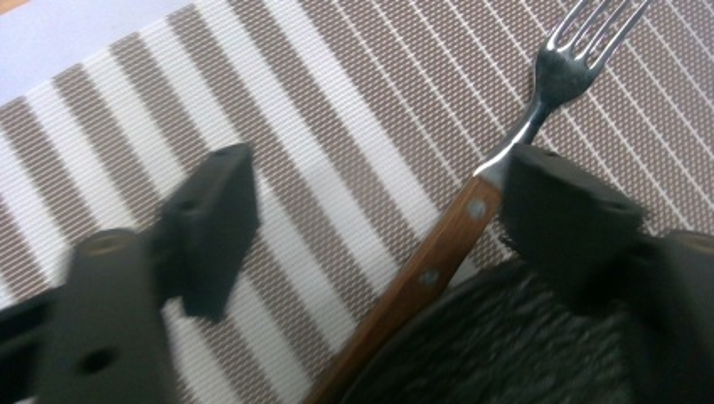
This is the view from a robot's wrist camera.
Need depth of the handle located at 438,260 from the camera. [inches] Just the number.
4.5
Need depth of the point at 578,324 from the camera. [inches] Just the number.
4.3
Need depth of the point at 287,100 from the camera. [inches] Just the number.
5.2
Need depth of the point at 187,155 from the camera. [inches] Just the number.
5.0
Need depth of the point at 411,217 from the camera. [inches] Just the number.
5.1
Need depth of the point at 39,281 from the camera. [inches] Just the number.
4.7
